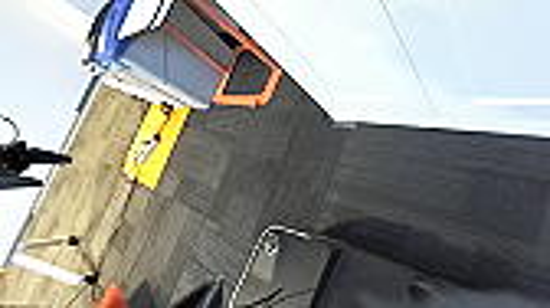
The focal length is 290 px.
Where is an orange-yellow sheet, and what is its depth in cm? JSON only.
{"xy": [145, 172], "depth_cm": 200.6}
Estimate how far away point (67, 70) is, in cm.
202.8
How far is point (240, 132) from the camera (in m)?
1.540
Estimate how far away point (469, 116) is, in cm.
79.9
